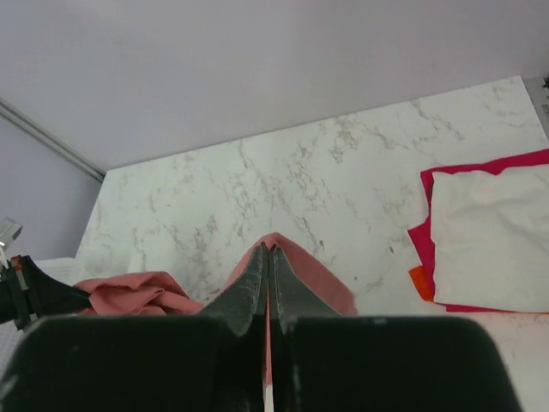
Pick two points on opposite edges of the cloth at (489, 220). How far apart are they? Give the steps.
Physical size: about 18.5 cm
Endpoints: (489, 173), (489, 307)
Size in the image = 307 - 173 = 134 px
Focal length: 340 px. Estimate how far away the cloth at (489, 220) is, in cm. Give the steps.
Distance from the camera = focal length * physical size / size in the image = 340 * 18.5 / 134 = 46.9 cm
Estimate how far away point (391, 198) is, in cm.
63.6
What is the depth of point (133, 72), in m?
0.715
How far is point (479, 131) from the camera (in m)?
0.631
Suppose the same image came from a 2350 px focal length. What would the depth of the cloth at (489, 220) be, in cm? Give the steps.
Distance from the camera = focal length * physical size / size in the image = 2350 * 18.5 / 134 = 324.4 cm
